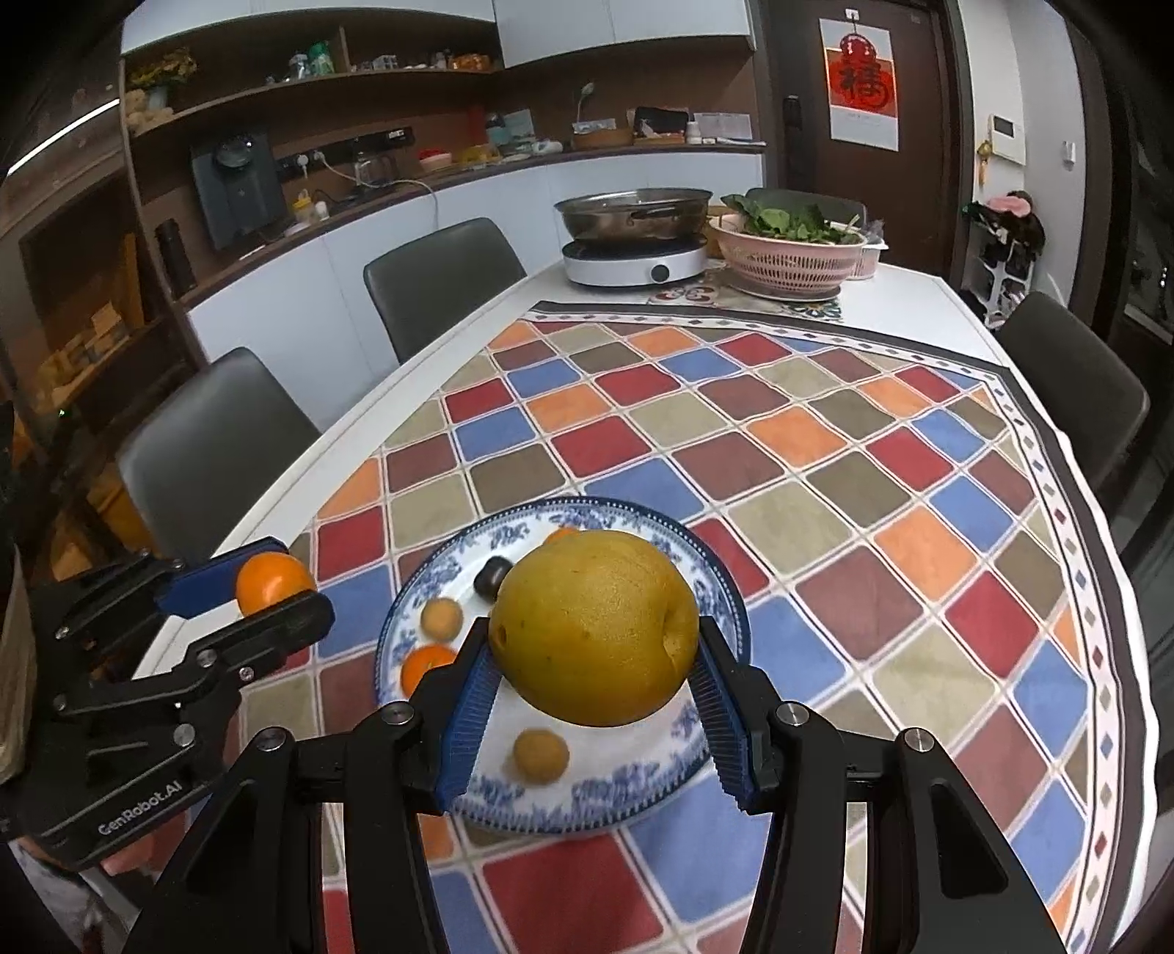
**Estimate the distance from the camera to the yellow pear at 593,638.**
0.091 meters

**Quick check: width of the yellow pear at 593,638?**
0.047 meters

